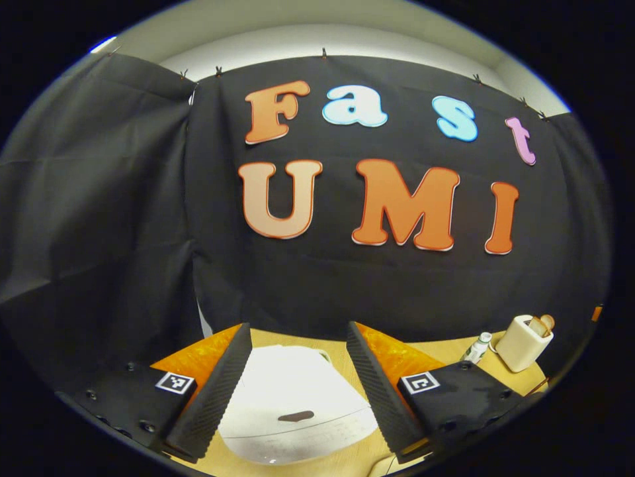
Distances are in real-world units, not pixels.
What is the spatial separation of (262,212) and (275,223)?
69 mm

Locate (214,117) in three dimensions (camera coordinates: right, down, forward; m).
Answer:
(-0.446, -0.622, 0.719)

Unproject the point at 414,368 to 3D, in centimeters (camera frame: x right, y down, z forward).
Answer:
(5.3, 7.7, 8.3)

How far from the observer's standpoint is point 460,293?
0.61 m

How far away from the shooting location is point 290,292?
0.77 metres

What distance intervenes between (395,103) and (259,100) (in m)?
0.54

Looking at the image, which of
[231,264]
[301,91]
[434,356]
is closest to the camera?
[434,356]

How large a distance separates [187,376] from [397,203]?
0.68 m

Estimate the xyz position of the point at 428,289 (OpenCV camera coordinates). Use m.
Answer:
(0.390, 0.199, 0.642)

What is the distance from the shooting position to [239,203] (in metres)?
0.76

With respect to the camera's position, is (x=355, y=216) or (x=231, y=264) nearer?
(x=355, y=216)

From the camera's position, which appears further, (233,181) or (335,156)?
(233,181)

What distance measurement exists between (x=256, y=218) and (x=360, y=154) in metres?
0.44

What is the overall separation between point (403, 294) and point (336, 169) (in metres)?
0.53

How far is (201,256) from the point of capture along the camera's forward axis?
83.4cm

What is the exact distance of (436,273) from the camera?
24.81 inches

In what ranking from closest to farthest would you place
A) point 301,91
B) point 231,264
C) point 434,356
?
point 434,356
point 301,91
point 231,264

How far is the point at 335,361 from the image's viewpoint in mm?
536

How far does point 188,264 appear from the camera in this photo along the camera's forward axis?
2.655 feet

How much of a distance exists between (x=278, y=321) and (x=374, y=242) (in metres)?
0.53

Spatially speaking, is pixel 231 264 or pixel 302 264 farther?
pixel 231 264

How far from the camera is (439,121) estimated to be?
0.56 metres

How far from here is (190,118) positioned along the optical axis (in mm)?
722
